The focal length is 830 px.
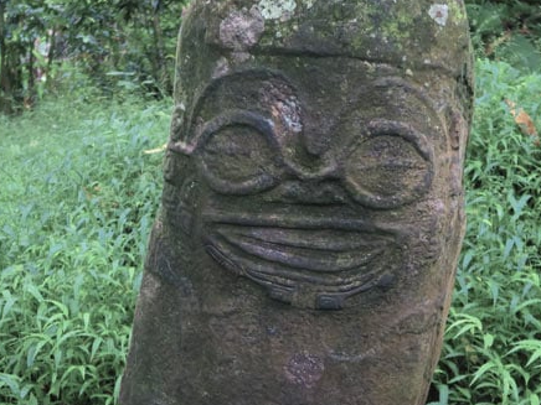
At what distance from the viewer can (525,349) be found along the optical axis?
9.71ft

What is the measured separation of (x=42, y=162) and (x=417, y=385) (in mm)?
3434

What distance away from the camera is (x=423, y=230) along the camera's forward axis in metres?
2.02

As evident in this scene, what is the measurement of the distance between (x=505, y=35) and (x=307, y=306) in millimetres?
5046

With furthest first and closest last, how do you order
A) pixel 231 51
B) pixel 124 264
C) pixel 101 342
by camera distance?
1. pixel 124 264
2. pixel 101 342
3. pixel 231 51

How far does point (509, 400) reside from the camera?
284 cm

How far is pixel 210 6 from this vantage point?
6.48 ft

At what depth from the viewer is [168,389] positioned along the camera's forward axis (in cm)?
214

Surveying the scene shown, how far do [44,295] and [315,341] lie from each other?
1.65m

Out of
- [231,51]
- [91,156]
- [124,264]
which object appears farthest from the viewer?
[91,156]

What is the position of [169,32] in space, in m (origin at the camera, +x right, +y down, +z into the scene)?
(-1.05, -1.77, 8.82)

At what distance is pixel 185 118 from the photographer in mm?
2060

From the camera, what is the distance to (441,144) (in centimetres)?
202

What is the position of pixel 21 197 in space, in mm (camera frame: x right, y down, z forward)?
(-1320, -24, 4498)

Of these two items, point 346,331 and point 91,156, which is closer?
point 346,331

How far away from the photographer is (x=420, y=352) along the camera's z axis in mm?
2116

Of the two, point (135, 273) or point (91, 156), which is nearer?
point (135, 273)

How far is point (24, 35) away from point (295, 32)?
7.84 metres

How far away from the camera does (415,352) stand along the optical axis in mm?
2103

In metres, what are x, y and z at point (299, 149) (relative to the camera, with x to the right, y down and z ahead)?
(0.07, -0.12, 1.94)

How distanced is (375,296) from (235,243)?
1.20 feet

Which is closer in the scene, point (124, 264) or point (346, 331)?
point (346, 331)

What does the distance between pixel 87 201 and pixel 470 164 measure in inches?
76.2
